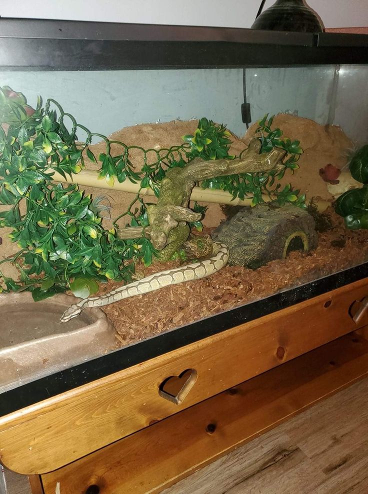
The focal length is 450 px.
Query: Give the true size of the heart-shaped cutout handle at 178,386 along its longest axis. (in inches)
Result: 3.5 inches.
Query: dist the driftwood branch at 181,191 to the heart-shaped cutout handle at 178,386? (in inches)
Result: 16.4 inches.
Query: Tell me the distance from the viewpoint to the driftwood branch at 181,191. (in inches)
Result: 33.4 inches.
